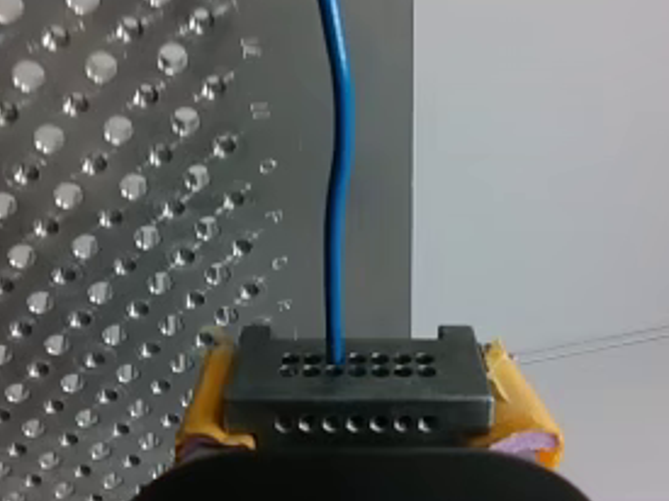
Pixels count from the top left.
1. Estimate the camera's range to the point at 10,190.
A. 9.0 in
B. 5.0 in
A
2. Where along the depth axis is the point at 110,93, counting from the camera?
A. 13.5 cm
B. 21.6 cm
B
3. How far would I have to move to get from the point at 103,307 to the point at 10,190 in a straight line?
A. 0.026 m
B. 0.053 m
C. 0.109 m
B
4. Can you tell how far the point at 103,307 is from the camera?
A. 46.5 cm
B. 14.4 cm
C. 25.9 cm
C
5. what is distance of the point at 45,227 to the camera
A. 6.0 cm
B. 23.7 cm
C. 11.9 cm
B
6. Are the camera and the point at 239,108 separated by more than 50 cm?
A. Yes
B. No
B
